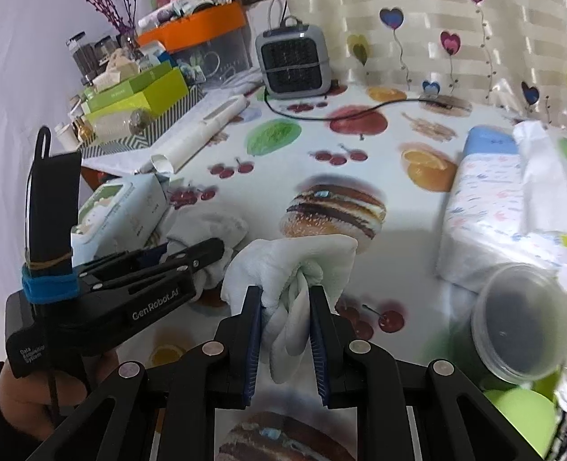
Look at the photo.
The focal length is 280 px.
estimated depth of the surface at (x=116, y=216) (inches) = 9.7
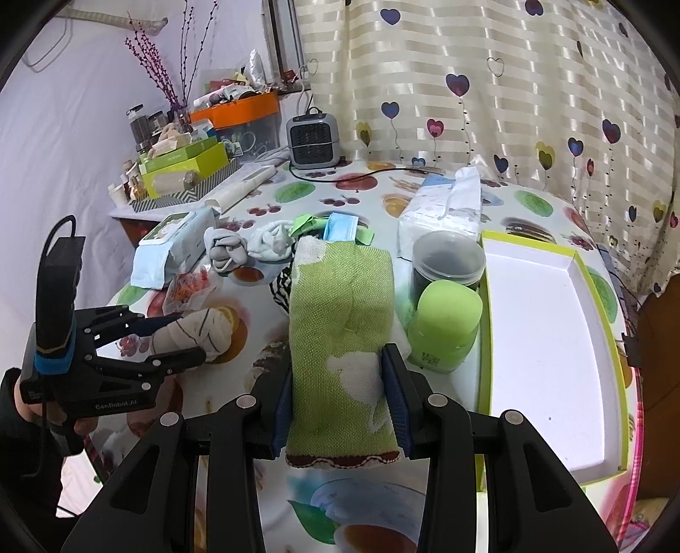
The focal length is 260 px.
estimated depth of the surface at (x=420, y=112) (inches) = 21.0
